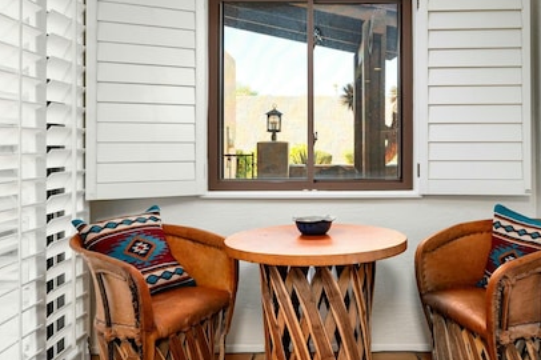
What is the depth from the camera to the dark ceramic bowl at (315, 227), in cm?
223.0
